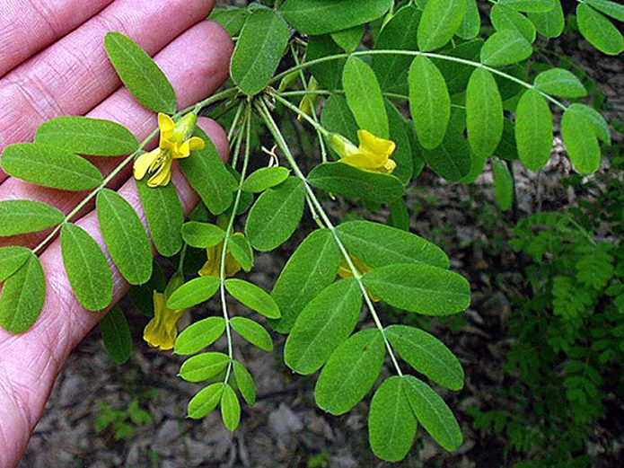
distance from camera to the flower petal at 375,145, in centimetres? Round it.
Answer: Somewhere near 28cm.
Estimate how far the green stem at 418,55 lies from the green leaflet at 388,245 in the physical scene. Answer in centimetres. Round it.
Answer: Close to 5cm.
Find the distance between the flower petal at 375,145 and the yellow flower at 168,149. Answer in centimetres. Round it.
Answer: My estimate is 5cm.
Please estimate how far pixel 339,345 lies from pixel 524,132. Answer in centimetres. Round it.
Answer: Around 7cm.
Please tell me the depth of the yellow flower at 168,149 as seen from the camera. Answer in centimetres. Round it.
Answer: That's 28cm.
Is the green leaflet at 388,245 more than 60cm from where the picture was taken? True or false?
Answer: false
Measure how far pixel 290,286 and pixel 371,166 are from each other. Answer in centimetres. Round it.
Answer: That's roughly 4cm.
